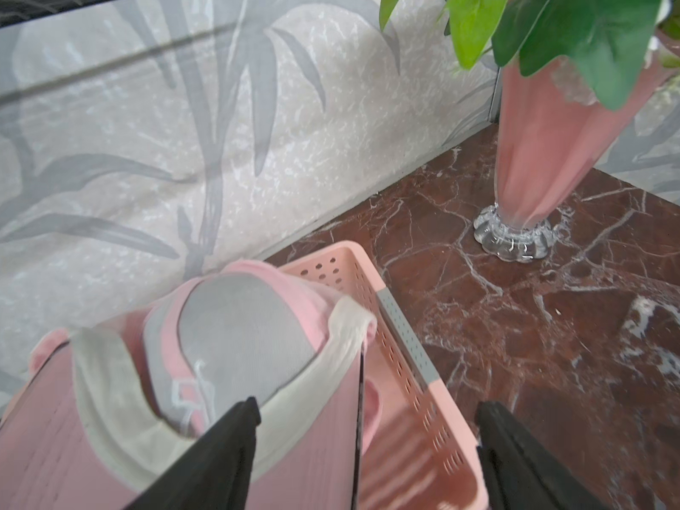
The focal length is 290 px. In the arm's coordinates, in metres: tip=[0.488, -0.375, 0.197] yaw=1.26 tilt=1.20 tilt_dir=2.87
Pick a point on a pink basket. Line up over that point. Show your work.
Pink basket: pixel (420, 461)
Where the gripper would land: (389, 478)
Gap right in the image ~ 0.024 m
Gap up in the image ~ 0.010 m
Image right, in the arm's axes = (cos(yaw), sin(yaw)) = (cos(1.26), sin(1.26)) = (0.306, 0.952)
Image up, in the arm's axes = (-sin(yaw), cos(yaw)) = (-0.952, 0.306)
Move = gap right * image right + gap up * image up = 0.024 * (0.306, 0.952) + 0.010 * (-0.952, 0.306) = (-0.002, 0.026) m
Goal = tip + move = (0.488, -0.375) + (-0.002, 0.026) = (0.486, -0.349) m
Length of the move = sqrt((-0.002)**2 + 0.026**2) = 0.026 m
Lined up before the move (within 0.02 m)? 0.026 >= 0.02, so no
